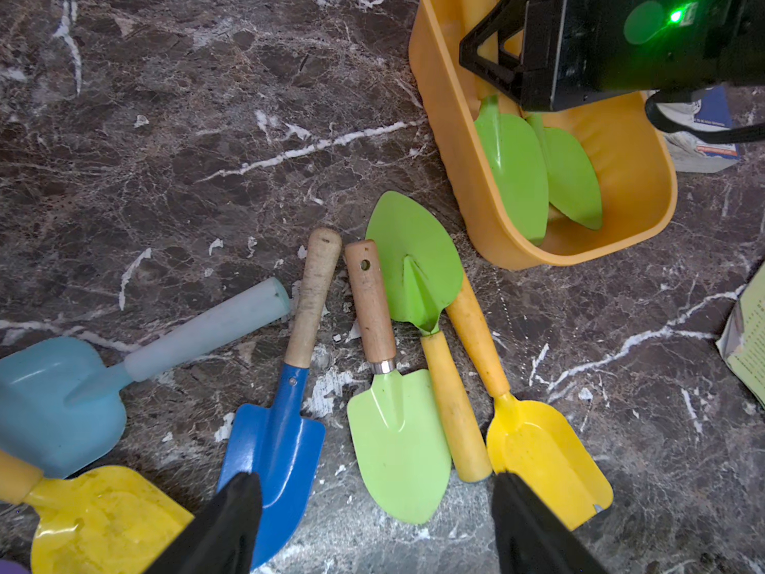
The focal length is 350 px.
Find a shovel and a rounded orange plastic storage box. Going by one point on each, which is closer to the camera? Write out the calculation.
Shovel: pixel (395, 425), depth ≈ 25.1 cm
Rounded orange plastic storage box: pixel (621, 142), depth ≈ 29.4 cm
Compare the depths: 25.1 < 29.4
Closer: shovel
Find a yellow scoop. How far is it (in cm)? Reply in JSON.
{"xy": [110, 520], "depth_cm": 20.9}
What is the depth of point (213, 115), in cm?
26.5
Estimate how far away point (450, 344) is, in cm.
27.9
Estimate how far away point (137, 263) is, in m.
0.24
